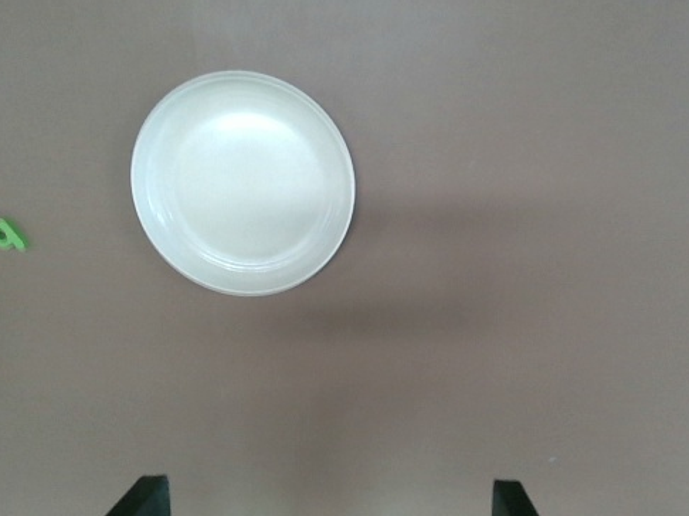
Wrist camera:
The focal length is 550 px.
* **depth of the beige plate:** 517 mm
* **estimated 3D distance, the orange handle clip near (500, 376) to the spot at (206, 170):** not in the image
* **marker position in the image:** can't see any marker
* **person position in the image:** not visible
